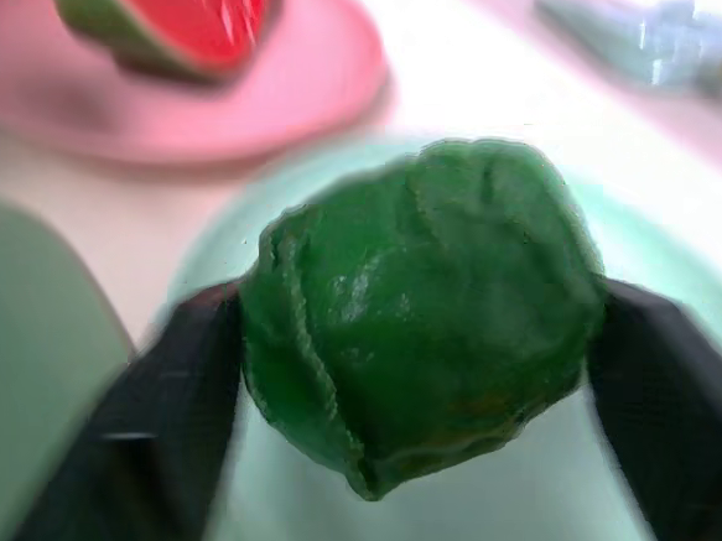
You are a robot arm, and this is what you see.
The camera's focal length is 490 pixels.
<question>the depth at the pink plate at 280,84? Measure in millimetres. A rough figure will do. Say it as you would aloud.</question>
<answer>two hundred thirty-nine millimetres</answer>
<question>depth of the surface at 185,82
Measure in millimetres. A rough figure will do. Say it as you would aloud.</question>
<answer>two hundred twenty-six millimetres</answer>
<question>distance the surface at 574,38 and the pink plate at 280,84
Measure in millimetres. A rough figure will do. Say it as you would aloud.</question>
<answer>two hundred forty-five millimetres</answer>
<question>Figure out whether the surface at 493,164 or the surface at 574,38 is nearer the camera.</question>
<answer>the surface at 493,164</answer>
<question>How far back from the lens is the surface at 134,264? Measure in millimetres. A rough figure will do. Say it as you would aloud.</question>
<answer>one hundred fifty-seven millimetres</answer>
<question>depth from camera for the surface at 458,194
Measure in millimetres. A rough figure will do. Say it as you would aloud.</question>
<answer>eighty-one millimetres</answer>
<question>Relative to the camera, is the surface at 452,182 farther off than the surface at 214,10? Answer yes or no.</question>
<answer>no</answer>
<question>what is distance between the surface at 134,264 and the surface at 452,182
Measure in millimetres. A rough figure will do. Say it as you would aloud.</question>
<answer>one hundred sixteen millimetres</answer>
